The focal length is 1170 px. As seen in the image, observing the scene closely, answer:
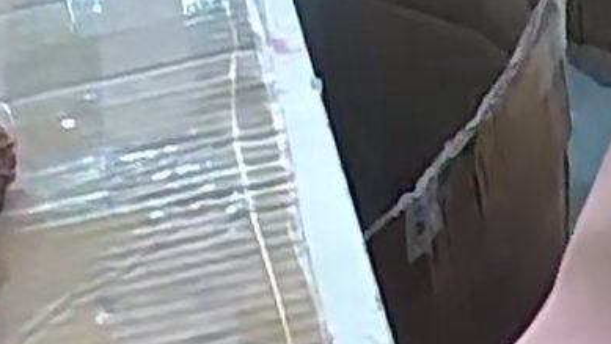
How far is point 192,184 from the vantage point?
0.499 metres

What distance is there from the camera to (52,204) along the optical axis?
50.2 cm

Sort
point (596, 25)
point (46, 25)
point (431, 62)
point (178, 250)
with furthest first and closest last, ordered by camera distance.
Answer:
point (596, 25) → point (431, 62) → point (46, 25) → point (178, 250)

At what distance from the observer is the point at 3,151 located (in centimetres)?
49.4

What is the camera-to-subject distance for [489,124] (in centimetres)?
73.7

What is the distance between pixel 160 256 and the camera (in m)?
0.475

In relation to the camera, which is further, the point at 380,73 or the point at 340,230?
the point at 380,73

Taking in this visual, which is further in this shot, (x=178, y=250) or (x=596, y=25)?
(x=596, y=25)

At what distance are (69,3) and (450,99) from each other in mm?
573

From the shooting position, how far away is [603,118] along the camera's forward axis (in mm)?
1567

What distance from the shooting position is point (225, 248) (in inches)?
18.64

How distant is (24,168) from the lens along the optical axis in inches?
20.28

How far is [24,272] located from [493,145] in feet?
1.196

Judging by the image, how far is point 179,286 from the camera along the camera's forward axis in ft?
1.518

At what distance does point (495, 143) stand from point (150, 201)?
1.043 feet

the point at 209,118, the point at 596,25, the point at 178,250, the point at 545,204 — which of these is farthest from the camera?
the point at 596,25

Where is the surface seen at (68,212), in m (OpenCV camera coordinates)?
(-0.099, 0.017, 0.499)

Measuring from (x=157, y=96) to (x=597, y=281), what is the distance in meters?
0.291

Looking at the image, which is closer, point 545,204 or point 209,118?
point 209,118

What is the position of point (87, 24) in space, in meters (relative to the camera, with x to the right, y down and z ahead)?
(-0.104, -0.070, 0.576)

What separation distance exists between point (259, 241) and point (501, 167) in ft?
1.103

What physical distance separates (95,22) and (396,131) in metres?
0.589

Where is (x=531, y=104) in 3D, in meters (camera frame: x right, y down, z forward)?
(0.152, -0.046, 0.780)
